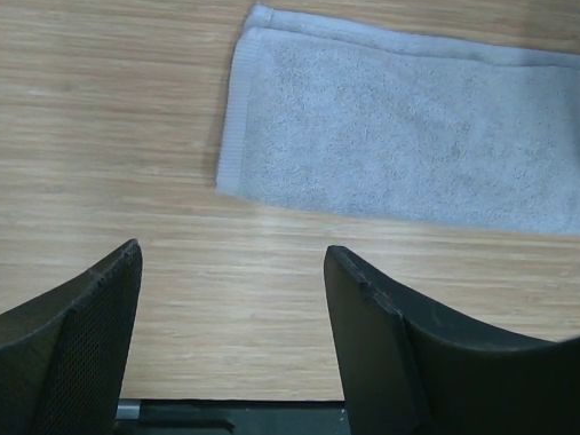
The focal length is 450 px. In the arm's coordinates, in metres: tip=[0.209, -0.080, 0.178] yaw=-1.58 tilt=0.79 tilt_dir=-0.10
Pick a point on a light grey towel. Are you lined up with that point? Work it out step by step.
Light grey towel: pixel (354, 118)
Going straight down, the gripper lands at: (218, 202)
Gap right in the picture ≈ 0.095 m
Gap up in the picture ≈ 0.059 m
Picture right, in the arm's axes = (cos(yaw), sin(yaw)) = (cos(-1.58), sin(-1.58)) = (-0.009, -1.000)
Picture up, in the arm's axes = (-sin(yaw), cos(yaw)) = (1.000, -0.009)
Move = gap right · picture right + gap up · picture up = 0.095 · (-0.009, -1.000) + 0.059 · (1.000, -0.009) = (0.058, -0.096) m
New position = tip + move = (0.209, -0.080) + (0.058, -0.096) = (0.267, -0.176) m
Length of the move = √(0.058² + (-0.096)²) = 0.112 m
Lined up (within 0.02 m)? 0.112 ≥ 0.02, so no
